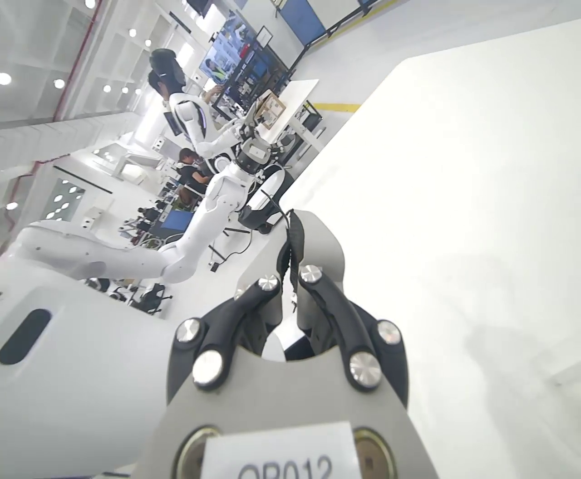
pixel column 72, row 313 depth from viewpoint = 29.5 cm.
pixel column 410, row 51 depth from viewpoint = 182.4 cm.
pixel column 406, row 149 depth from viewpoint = 43.3 cm.
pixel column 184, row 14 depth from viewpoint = 412.8 cm.
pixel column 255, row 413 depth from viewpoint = 5.1 cm.
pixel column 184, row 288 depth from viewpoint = 351.0 cm.
